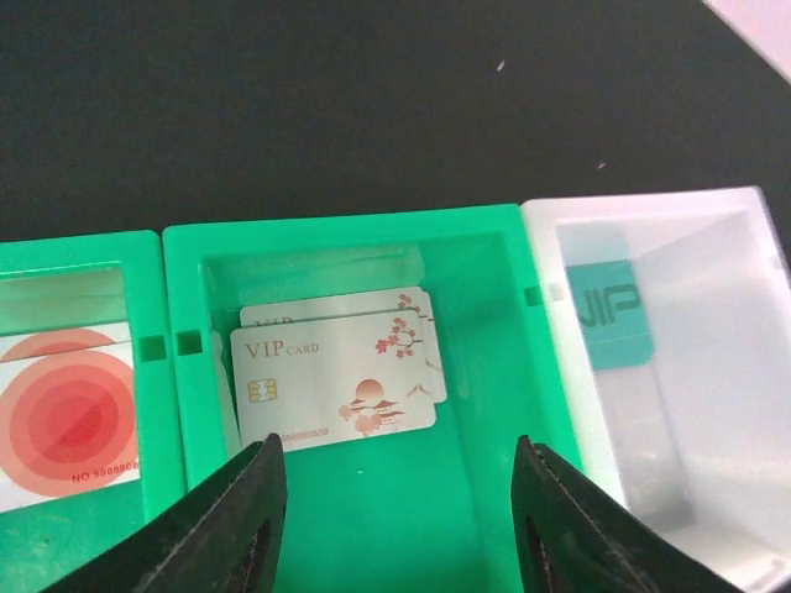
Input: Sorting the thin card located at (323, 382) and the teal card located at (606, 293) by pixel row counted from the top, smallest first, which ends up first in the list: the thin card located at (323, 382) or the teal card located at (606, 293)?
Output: The teal card
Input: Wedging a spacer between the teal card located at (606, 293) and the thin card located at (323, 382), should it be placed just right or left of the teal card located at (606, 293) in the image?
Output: Left
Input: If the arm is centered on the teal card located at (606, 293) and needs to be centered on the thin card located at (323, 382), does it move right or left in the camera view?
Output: Left
